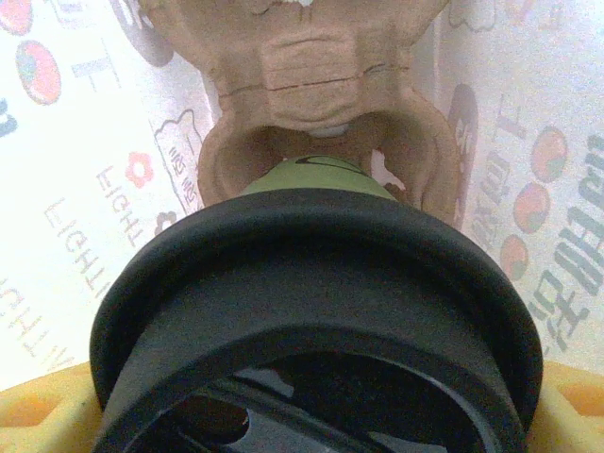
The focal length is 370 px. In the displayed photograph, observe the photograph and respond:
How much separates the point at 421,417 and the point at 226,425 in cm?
4.0

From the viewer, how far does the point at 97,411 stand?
69 mm

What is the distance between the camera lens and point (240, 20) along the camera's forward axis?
144 millimetres

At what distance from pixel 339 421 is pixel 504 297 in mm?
41

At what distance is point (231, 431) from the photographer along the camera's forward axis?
0.077 metres

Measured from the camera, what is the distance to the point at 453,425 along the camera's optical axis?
0.240ft

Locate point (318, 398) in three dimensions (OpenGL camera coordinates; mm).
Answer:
(3, -35, -74)

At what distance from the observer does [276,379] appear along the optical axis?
0.241 ft

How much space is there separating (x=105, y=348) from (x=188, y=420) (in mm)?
22

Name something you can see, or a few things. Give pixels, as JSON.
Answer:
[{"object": "takeout coffee", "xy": [315, 175]}, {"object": "black lid", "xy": [310, 282]}, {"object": "brown pulp cup carrier", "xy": [310, 75]}]

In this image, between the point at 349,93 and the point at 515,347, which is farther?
the point at 349,93

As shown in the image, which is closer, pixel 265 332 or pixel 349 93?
pixel 265 332

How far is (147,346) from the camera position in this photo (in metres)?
0.064

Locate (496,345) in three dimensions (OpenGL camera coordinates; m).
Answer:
(0.039, -0.024, -0.074)

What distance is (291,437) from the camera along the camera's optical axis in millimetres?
74

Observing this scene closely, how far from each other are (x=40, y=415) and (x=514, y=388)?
0.299 feet

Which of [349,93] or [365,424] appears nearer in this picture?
[365,424]

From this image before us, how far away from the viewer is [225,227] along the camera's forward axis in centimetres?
6.4
